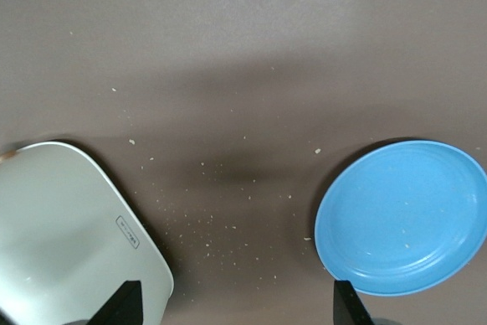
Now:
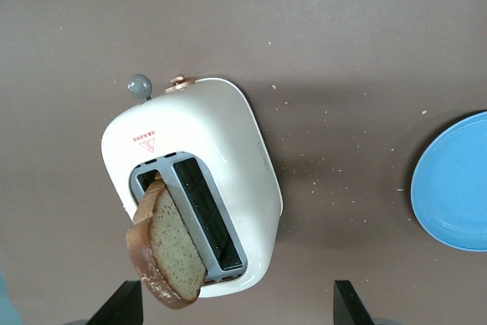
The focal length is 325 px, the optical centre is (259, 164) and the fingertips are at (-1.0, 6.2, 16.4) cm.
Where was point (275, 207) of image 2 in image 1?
[161, 287]
